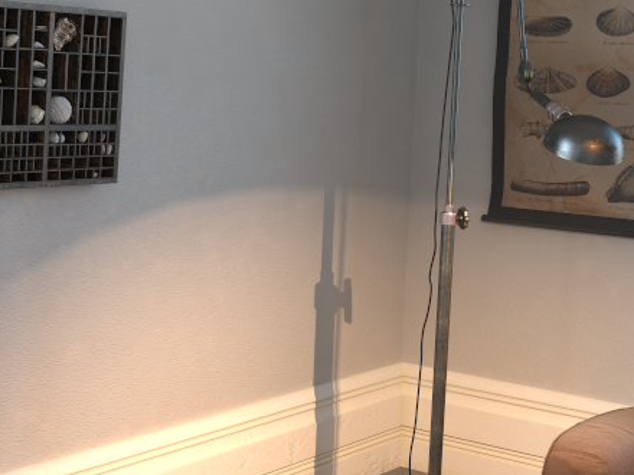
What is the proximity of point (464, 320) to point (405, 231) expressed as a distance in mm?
365

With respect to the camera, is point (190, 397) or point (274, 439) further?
point (274, 439)

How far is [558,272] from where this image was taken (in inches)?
158

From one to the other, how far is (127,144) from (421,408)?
62.5 inches

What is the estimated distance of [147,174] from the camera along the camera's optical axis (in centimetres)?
330

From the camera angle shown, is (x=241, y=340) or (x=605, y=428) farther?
(x=241, y=340)

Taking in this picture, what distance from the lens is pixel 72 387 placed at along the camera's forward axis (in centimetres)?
316

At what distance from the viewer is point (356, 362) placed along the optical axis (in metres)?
4.17

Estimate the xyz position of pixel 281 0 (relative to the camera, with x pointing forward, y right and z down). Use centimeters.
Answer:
(366, -10, -68)

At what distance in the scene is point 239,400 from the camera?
3.70 m

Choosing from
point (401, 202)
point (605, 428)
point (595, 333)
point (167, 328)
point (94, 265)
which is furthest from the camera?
point (401, 202)

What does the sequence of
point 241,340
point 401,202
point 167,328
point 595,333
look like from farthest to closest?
point 401,202
point 595,333
point 241,340
point 167,328

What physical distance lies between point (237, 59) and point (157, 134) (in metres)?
0.37

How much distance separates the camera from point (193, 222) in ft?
11.3

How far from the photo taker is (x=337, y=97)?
3931 millimetres

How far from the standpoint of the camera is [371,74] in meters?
4.06

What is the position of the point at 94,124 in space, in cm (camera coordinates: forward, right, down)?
(304, -53, -27)

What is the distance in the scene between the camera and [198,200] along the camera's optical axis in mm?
3463

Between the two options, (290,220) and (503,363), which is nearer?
(290,220)

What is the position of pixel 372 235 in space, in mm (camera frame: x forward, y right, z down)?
(4168, 181, -7)

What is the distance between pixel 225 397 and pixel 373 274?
31.0 inches

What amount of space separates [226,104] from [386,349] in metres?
1.19

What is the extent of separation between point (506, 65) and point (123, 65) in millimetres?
1430
